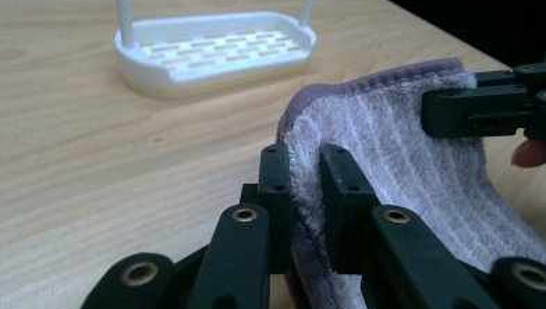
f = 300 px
Q1. What's the camera's distance to the spot at (98,24), in cm?
A1. approximately 25.5 cm

Q2. Tell me if the spot at (343,301) is nearer to the camera than 20 cm.
A2. yes

Q3. I want to know how far the spot at (162,38) is from the camera. (in cm)
A3. approximately 23.5 cm

Q4. Estimate how far from the lens the spot at (275,0) is. (in cm)
A4. approximately 38.9 cm

Q5. Does the spot at (312,265) appear closer to the camera than the spot at (230,39) in this picture?
A5. yes

